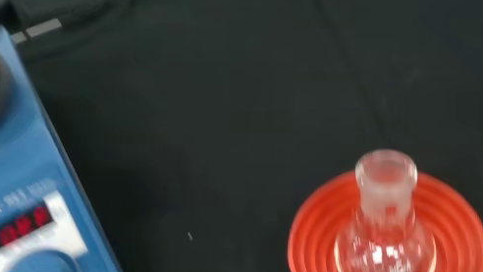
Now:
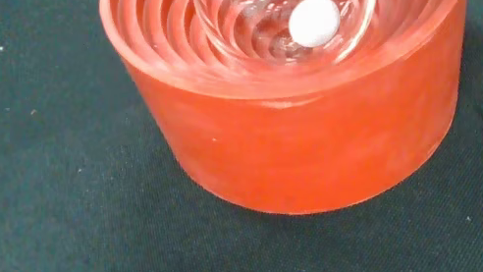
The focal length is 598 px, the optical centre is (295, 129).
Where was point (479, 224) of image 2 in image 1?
out of view
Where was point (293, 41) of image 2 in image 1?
out of view
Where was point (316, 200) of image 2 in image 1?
out of view
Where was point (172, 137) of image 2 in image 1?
out of view
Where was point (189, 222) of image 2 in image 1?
out of view
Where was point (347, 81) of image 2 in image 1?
out of view
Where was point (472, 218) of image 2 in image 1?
out of view
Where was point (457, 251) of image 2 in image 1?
out of view
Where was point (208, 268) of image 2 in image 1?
out of view
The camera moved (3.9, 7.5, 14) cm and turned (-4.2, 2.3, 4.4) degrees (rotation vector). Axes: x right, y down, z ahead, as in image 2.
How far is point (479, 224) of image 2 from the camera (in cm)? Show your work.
Same point in image 1: out of view, so can't triangulate
Depth ≈ 15.6 cm
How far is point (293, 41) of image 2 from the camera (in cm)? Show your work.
Same point in image 1: out of view, so can't triangulate
Depth ≈ 15.1 cm
